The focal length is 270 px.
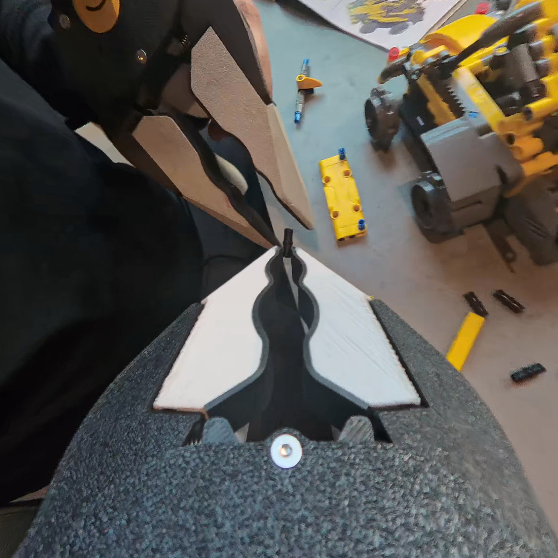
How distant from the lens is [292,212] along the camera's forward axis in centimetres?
15.1

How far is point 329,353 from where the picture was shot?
7.7cm

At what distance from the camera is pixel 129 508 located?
0.045 metres

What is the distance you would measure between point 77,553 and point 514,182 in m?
0.195

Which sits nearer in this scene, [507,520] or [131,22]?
[507,520]

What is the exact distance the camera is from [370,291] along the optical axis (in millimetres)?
188

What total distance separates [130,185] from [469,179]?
301 mm

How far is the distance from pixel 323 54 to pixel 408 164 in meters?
0.153

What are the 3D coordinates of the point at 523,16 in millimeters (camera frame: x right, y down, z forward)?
(105, -112, 111)

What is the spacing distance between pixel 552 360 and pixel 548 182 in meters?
0.097

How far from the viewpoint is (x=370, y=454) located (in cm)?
5.1

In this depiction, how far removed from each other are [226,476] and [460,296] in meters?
0.177

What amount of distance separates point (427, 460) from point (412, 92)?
0.226m

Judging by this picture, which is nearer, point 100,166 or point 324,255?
point 324,255

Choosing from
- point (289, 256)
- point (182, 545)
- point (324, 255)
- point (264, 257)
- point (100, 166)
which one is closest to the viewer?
point (182, 545)

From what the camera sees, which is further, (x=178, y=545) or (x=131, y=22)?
(x=131, y=22)

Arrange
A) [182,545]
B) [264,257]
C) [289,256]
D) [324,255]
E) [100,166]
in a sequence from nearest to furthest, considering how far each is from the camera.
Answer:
[182,545]
[264,257]
[289,256]
[324,255]
[100,166]

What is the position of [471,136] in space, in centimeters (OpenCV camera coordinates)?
(9.8, -7.3, 13.3)

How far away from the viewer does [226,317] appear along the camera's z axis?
9.0 centimetres

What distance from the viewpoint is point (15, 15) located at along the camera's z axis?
243mm

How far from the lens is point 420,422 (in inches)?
2.35

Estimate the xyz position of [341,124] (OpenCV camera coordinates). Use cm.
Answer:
(5.5, -13.5, 23.3)

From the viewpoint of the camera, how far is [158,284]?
0.284m
